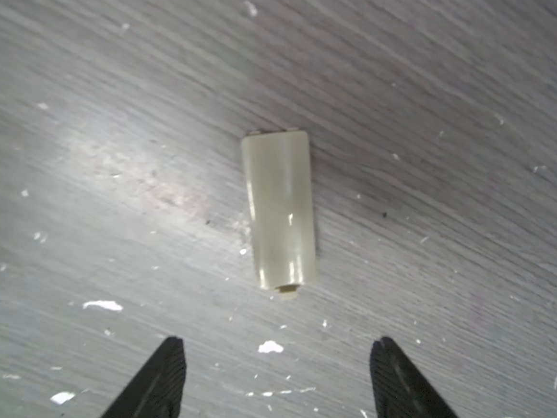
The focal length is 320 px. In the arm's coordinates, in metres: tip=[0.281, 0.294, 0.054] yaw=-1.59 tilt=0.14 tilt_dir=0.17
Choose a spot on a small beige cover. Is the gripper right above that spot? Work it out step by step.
Small beige cover: pixel (278, 211)
Going straight down, the gripper lands at: (278, 267)
Offset right in the image ≈ 0.000 m
Offset up in the image ≈ 0.023 m
Image right, in the arm's axes = (cos(yaw), sin(yaw)) = (cos(-1.59), sin(-1.59)) = (-0.019, -1.000)
Image up, in the arm's axes = (-sin(yaw), cos(yaw)) = (1.000, -0.019)
Move = offset right × image right + offset up × image up = 0.000 × (-0.019, -1.000) + 0.023 × (1.000, -0.019) = (0.023, 0.000) m
Target = tip + move = (0.281, 0.294) + (0.023, 0.000) = (0.304, 0.294) m
Length of the move = √(0.023² + 0.000²) = 0.023 m
Lined up (within 0.02 m)? 0.023 ≥ 0.02, so no
